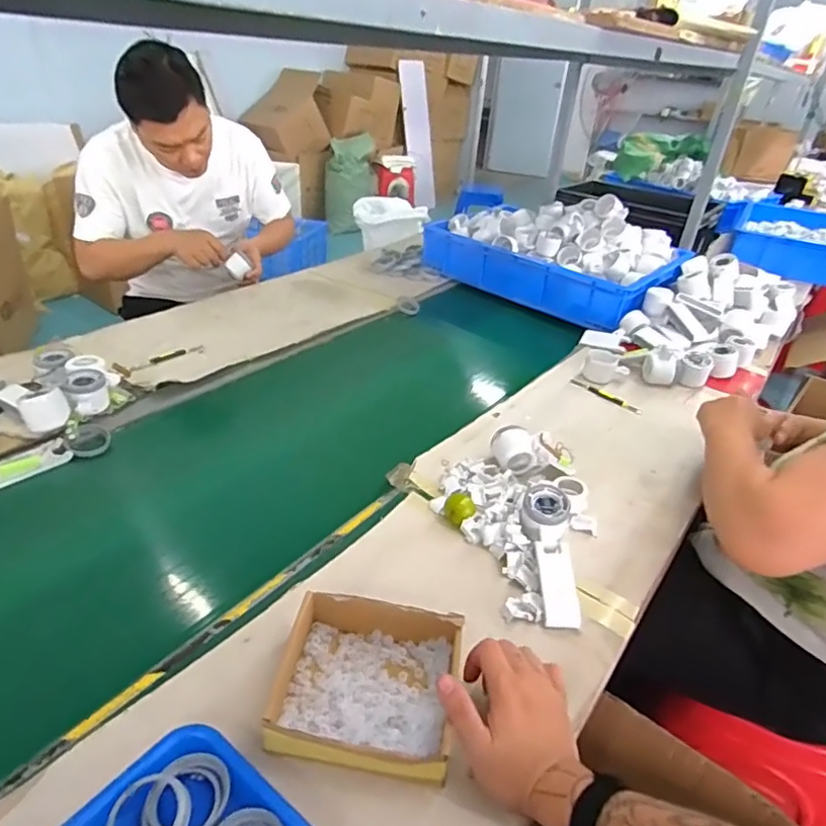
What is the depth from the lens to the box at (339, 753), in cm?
53.5
